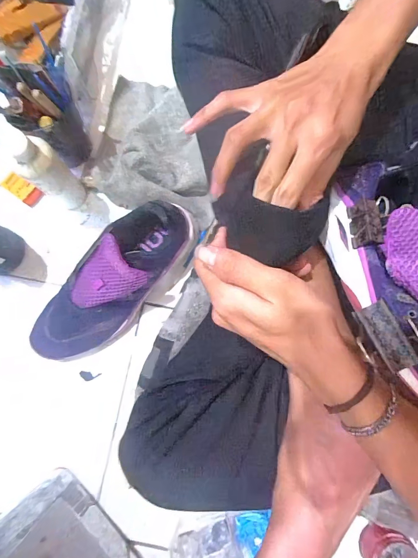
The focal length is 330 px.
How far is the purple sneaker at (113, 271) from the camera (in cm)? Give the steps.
Edges: (185, 209), (39, 356)
Actual span parallel to the image plane ≈ 26.4 cm
Span in pixels = √((185 - 39)² + (356 - 209)²) = 207 px
Depth = focal length · actual span / span in pixels = 330 · 26.4 / 207 = 42.1 cm
